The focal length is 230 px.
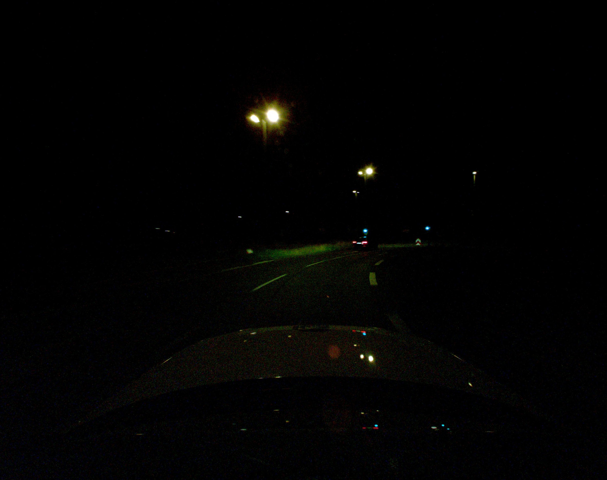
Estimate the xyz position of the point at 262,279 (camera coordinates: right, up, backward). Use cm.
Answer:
(-164, -147, -823)

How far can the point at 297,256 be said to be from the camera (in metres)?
18.5

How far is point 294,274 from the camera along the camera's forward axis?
375 inches

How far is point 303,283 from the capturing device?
770cm

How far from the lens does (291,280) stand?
822 cm

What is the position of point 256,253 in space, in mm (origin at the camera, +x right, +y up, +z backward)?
(-3643, -1061, -16080)

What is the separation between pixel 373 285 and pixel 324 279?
1.81m

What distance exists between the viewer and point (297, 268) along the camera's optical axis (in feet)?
38.4

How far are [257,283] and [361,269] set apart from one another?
5657 mm

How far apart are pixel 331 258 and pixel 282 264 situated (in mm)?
4664

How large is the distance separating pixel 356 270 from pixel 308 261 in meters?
4.72

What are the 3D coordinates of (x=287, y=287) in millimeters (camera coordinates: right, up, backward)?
(-627, -1485, -7047)

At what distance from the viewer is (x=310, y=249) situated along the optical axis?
2131 centimetres

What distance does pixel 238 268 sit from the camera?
11068 mm

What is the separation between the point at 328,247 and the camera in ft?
79.4

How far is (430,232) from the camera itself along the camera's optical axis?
52.8 metres
